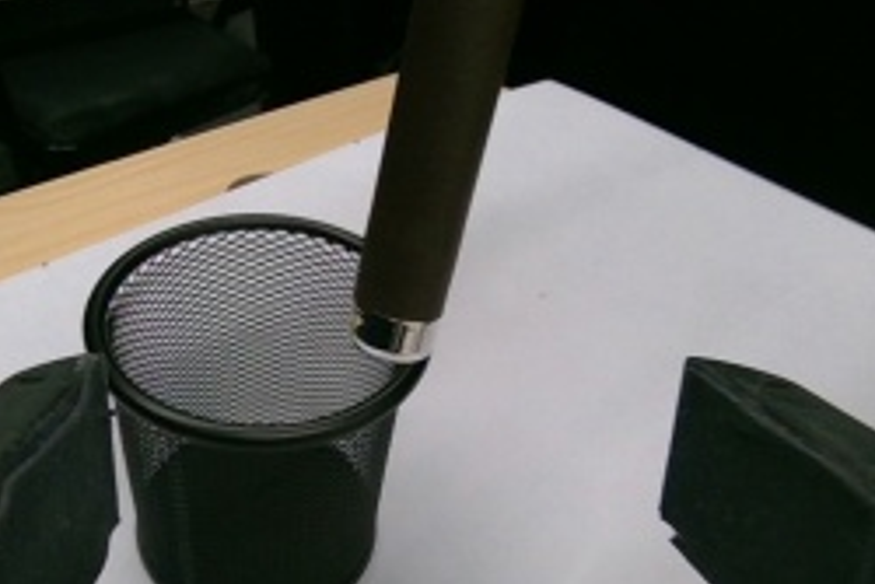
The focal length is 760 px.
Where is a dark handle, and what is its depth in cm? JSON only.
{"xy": [463, 19], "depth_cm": 12.0}
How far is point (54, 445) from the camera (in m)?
0.08
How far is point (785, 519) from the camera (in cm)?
8.2
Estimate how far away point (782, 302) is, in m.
0.39
